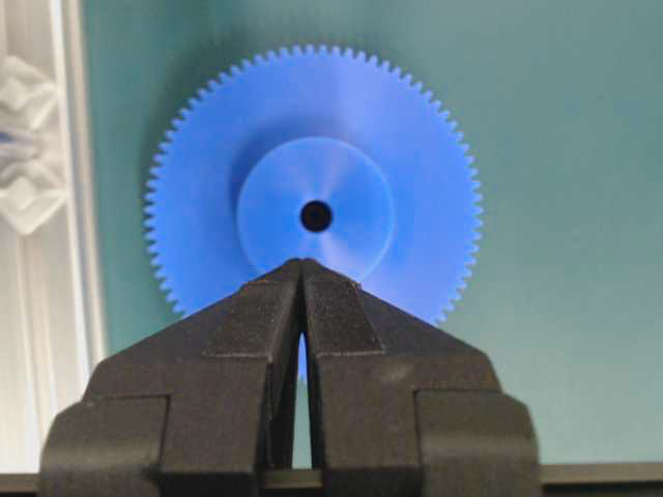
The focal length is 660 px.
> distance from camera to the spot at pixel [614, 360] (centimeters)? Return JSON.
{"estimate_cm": 26.4}
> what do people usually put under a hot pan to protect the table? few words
A trivet or heat mat
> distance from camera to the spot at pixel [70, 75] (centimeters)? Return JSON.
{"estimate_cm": 23.6}
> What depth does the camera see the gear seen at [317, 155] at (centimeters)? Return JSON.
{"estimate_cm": 23.4}
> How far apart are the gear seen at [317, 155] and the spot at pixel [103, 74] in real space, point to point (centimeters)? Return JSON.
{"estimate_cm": 9.0}
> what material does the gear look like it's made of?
The gear looks like it's made of plastic.
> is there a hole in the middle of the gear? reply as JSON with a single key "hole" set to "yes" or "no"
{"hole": "yes"}
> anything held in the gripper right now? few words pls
Nothing that I can see
